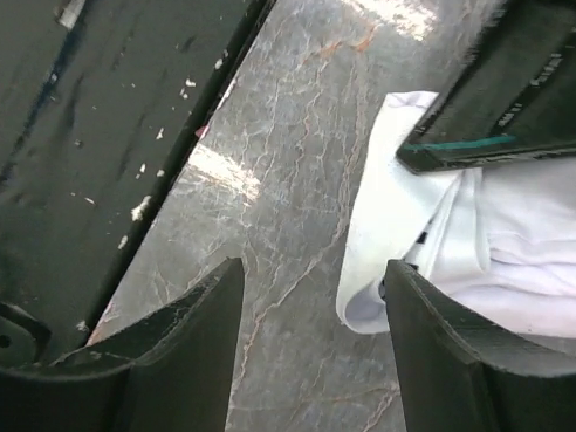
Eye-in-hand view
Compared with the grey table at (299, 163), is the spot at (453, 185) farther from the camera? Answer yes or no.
no
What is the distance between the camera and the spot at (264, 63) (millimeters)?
Somewhere near 194 mm.
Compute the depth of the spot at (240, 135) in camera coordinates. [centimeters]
Depth: 20.0 cm.
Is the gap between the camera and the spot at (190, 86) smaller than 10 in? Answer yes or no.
yes
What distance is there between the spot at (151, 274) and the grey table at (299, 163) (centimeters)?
roughly 8.5 cm
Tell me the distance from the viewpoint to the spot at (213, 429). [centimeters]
11.2 cm or so.
